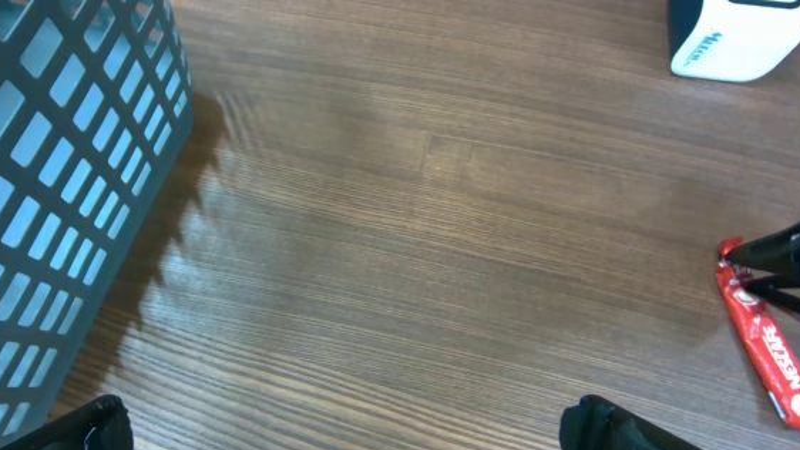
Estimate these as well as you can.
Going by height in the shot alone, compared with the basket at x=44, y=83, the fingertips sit lower.
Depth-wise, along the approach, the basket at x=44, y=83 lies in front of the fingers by 16 cm.
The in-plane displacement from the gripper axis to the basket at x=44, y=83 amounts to 15 cm left and 5 cm up.
